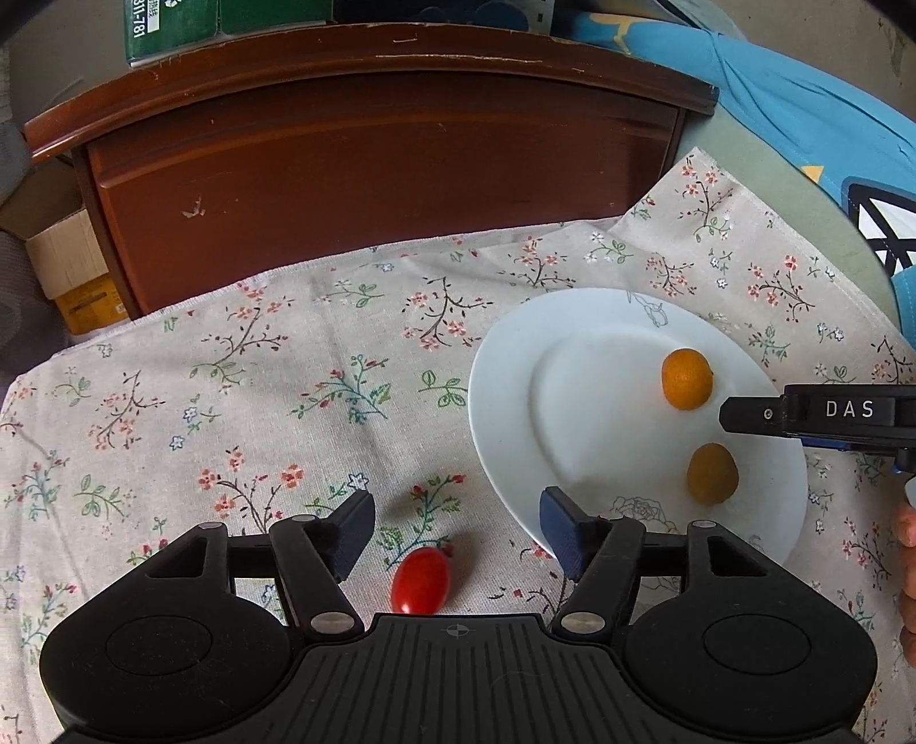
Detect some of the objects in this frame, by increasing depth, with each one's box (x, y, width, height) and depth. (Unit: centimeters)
- red cherry tomato: [391, 547, 59, 68]; 14.3 cm
- brown wooden headboard: [26, 24, 690, 293]; 19.0 cm
- white plate: [468, 288, 339, 275]; 22.3 cm

